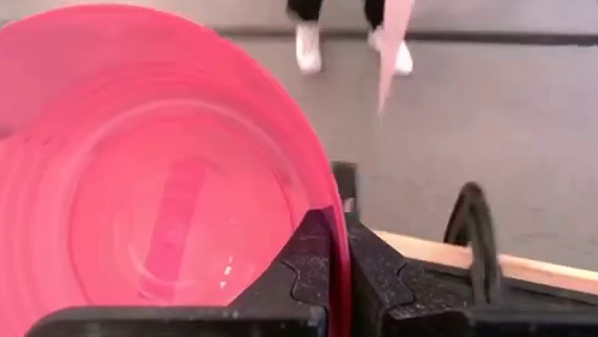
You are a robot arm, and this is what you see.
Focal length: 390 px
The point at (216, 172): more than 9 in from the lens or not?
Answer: nope
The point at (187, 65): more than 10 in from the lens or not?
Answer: nope
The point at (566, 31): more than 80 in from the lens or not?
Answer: nope
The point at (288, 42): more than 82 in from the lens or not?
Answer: nope
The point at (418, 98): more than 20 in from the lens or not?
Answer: yep
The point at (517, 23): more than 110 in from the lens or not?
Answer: nope
